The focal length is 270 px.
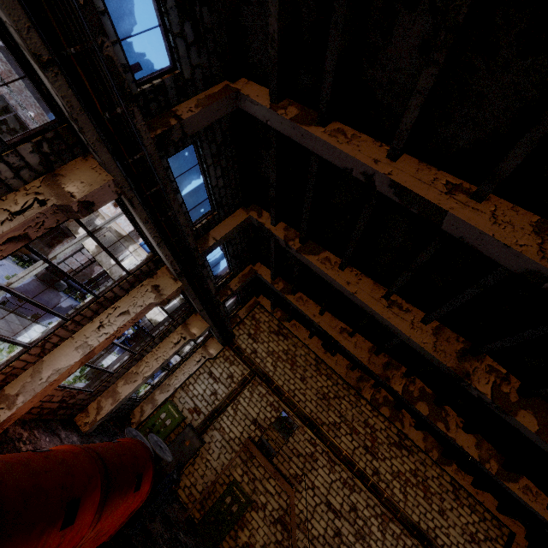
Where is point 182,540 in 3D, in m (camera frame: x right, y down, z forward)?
(-3.75, 10.97, 11.27)

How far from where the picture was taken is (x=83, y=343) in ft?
26.8

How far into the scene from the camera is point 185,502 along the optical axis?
13633 millimetres

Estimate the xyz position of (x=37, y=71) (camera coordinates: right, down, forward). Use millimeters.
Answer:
(-3338, -2855, 3863)

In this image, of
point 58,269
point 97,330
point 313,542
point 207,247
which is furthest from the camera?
point 313,542

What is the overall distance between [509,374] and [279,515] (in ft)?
40.6

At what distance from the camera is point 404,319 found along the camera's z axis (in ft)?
28.2

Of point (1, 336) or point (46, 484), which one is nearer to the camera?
point (46, 484)

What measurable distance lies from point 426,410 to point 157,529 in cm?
1155

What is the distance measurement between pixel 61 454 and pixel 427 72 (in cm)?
979

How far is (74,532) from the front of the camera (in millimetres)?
5398

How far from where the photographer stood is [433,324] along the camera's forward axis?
8531mm

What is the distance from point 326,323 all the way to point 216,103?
33.1ft

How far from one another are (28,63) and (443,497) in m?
21.2

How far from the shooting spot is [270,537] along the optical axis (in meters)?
13.0

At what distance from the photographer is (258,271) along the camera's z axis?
1452 centimetres

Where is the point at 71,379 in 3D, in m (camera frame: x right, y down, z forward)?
(-11.02, 5.76, 14.91)

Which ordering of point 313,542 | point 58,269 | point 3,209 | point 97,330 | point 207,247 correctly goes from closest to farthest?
1. point 3,209
2. point 58,269
3. point 97,330
4. point 207,247
5. point 313,542

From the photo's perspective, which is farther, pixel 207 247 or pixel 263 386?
pixel 263 386

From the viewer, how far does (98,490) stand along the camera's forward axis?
239 inches

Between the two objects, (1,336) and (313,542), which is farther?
(313,542)

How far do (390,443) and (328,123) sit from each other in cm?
1618

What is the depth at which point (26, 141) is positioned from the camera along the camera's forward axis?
15.5ft
